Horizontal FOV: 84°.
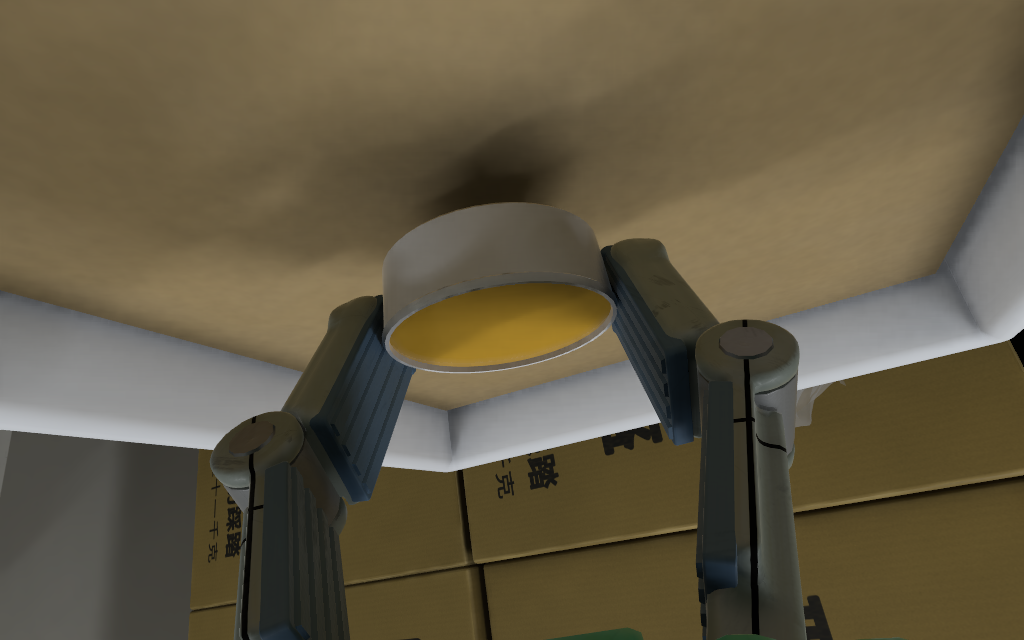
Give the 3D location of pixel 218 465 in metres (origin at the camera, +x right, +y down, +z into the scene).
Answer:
(-0.047, 0.023, 0.092)

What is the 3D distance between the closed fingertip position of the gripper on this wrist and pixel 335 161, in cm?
5.4

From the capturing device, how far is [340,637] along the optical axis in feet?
0.270

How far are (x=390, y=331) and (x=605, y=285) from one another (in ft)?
0.144

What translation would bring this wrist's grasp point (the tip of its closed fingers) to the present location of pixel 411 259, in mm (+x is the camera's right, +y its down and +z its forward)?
(-17, -15, -16)

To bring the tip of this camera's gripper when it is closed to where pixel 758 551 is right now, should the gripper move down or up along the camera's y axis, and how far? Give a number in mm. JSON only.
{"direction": "down", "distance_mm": 22}

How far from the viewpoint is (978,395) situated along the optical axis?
0.575 metres

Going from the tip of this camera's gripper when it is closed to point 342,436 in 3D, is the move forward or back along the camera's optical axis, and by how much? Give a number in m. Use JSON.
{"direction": "back", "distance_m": 0.024}

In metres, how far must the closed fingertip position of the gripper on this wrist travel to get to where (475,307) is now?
0.015

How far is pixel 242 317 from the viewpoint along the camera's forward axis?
0.627 ft

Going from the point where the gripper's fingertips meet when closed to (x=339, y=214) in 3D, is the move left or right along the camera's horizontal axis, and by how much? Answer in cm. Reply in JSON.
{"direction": "left", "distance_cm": 4.2}

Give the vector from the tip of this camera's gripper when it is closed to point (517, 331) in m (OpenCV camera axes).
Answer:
(0.003, -0.001, 0.004)

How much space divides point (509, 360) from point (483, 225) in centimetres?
4.9

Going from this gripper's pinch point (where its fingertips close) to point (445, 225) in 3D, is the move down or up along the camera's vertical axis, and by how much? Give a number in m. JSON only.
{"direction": "up", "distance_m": 0.021}

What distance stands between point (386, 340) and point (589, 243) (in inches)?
1.82

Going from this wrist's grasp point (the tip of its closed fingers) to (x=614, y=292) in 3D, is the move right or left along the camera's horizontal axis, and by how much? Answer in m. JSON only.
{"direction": "right", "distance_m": 0.024}

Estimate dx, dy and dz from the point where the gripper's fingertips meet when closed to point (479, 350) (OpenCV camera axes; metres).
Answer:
(-0.006, 0.004, 0.011)

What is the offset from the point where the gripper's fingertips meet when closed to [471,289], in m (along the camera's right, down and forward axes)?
(-0.005, -0.009, -0.025)

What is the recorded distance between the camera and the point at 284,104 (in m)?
0.111

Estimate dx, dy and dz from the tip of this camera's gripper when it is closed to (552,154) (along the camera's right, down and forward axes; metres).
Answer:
(0.012, -0.043, 0.010)
